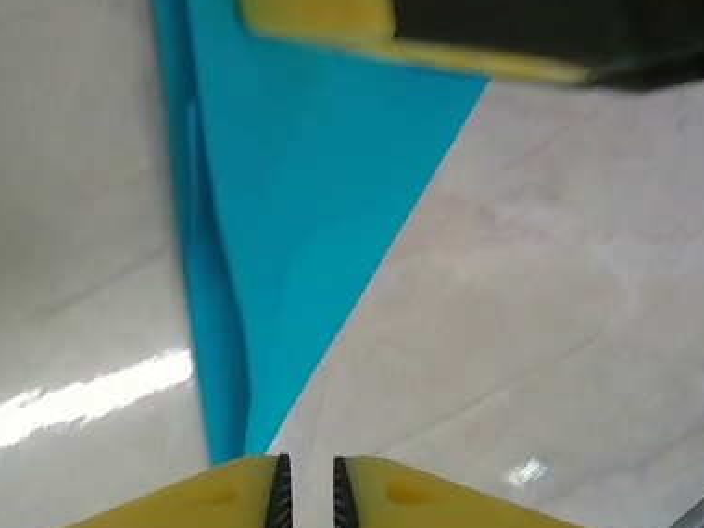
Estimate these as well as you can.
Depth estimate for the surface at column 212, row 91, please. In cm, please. 13.6
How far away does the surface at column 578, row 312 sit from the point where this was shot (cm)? 22.6
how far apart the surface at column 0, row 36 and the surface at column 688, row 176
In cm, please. 21.8
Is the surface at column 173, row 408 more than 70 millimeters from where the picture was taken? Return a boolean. true
